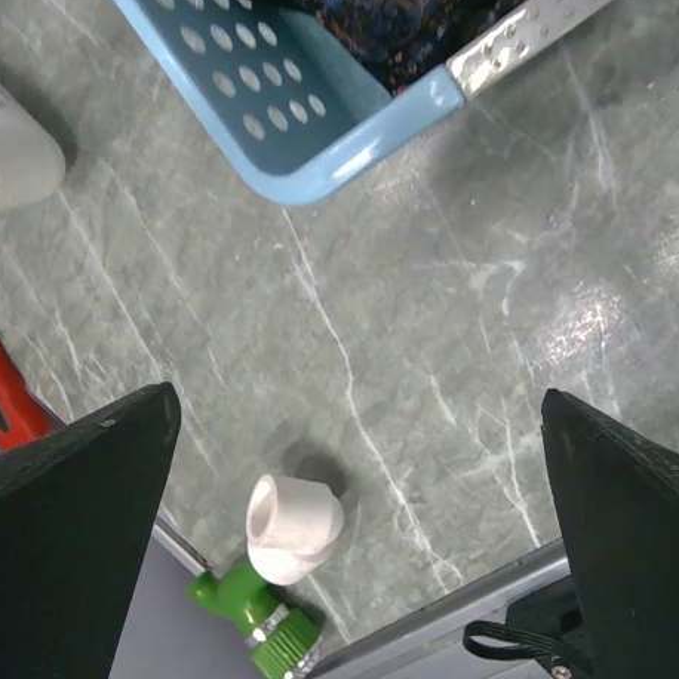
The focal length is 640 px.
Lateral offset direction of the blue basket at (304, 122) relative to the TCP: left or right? Left.
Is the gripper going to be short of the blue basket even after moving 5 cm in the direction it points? Yes.
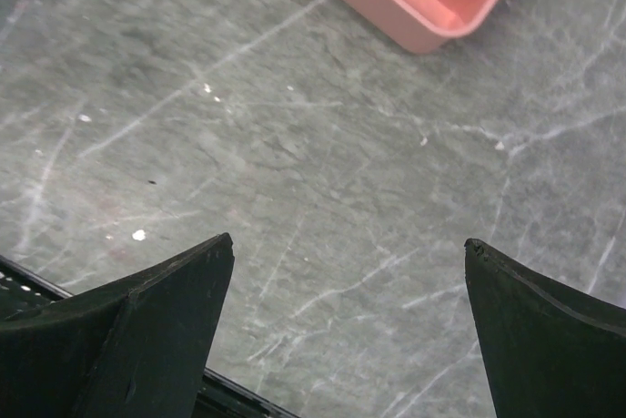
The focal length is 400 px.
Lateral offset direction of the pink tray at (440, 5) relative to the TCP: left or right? Right.
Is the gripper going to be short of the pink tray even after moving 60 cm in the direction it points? No.
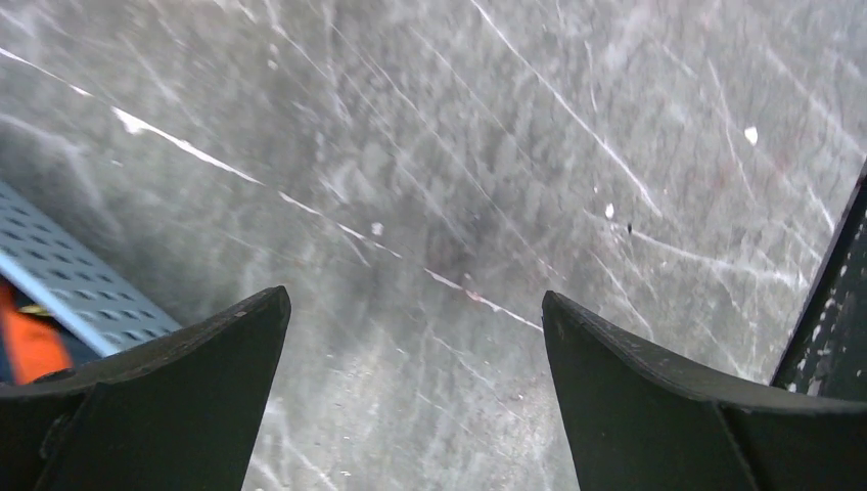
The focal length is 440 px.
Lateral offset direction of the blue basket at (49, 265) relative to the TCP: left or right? Left.
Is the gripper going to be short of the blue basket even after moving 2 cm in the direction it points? Yes.
